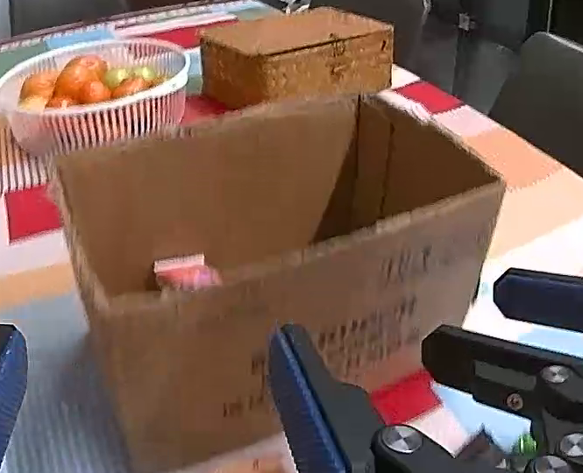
straight-line distance the surface at (3, 318) to the surface at (244, 425):
23.0 cm.
straight-line distance the surface at (223, 410) to the surface at (67, 215):
13.2 cm.
straight-line distance the surface at (406, 174) to the surface at (425, 271):
10.8 cm.
the surface at (244, 425) depth estimate:
29.8 cm.
measured depth of the surface at (439, 152):
33.9 cm.
the surface at (425, 271) distance to camera:
28.9 cm.
